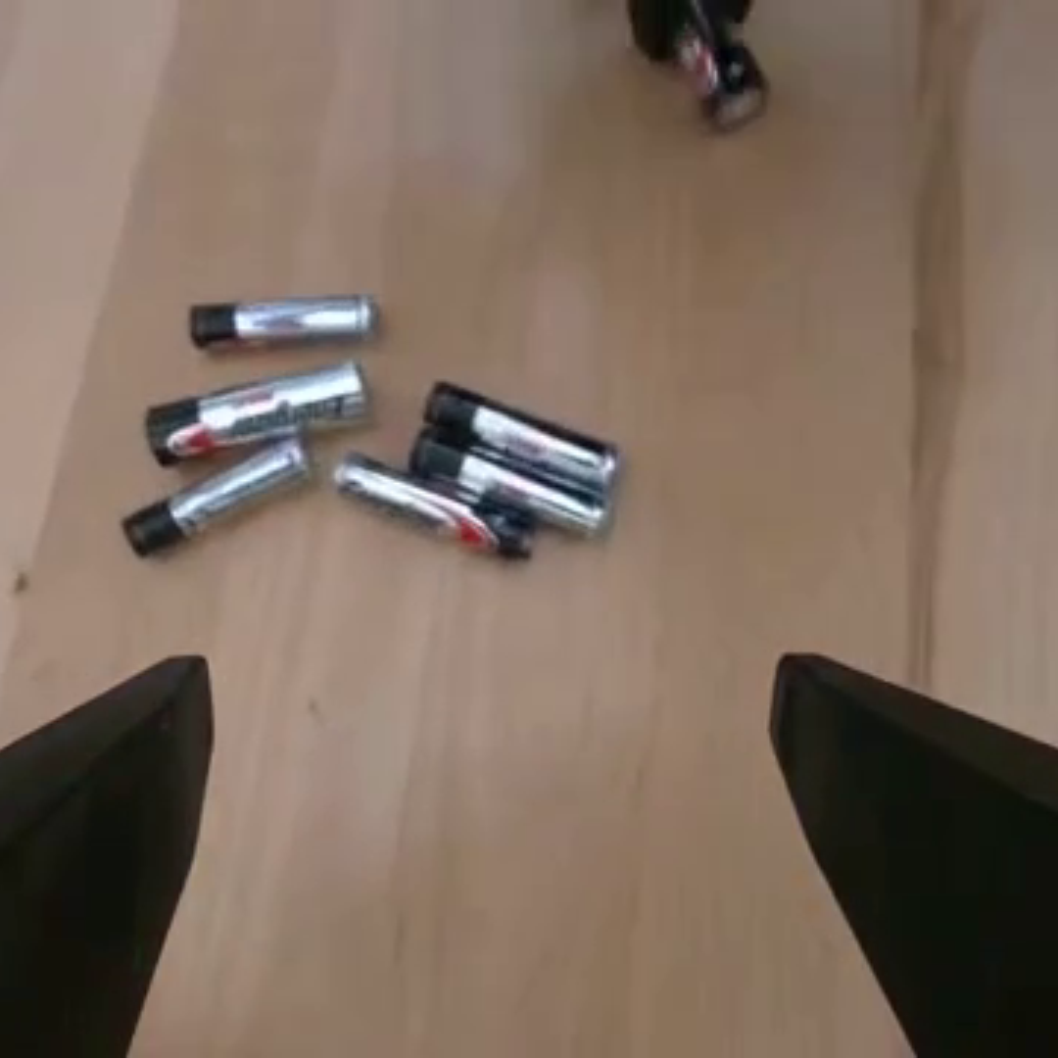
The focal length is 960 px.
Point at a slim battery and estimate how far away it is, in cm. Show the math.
Location: (489, 530)
Opposite edges: (337, 473), (530, 544)
Span in the image = √((530 − 337)² + (544 − 473)²) = 206 px
Physical span ≈ 4.4 cm
Depth = focal length × physical span ÷ span in the image = 960 × 4.4 ÷ 206 = 20.5 cm
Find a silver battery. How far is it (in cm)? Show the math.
Location: (292, 321)
Opposite edges: (191, 328), (376, 315)
Span in the image = √((376 − 191)² + (328 − 315)²) = 185 px
Physical span ≈ 4.3 cm
Depth = focal length × physical span ÷ span in the image = 960 × 4.3 ÷ 185 = 22.3 cm
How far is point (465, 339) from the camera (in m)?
0.217
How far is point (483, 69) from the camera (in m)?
0.237
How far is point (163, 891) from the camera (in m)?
0.091
